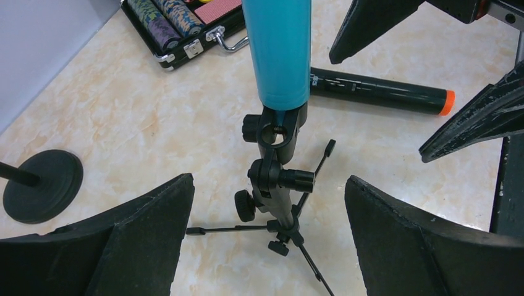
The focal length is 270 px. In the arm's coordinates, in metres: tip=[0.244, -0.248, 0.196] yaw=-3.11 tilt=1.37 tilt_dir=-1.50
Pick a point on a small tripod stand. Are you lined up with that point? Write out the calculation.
Small tripod stand: pixel (274, 180)
Spot straight below the gripper: (266, 182)
Error right in the image ≈ 0.005 m
Error up in the image ≈ -0.002 m
Image right, in the arm's axes = (cos(yaw), sin(yaw)) = (cos(-3.11), sin(-3.11)) = (-1.000, -0.032)
Image up, in the arm's axes = (-sin(yaw), cos(yaw)) = (0.032, -1.000)
Move = error right · image right + error up · image up = 0.005 · (-1.000, -0.032) + (-0.002) · (0.032, -1.000) = (-0.005, 0.002) m
Target = tip + move = (0.244, -0.248) + (-0.005, 0.002) = (0.239, -0.246) m
Length of the move = √((-0.005)² + 0.002²) = 0.005 m
Lined up (within 0.02 m)? 0.005 < 0.02, so yes
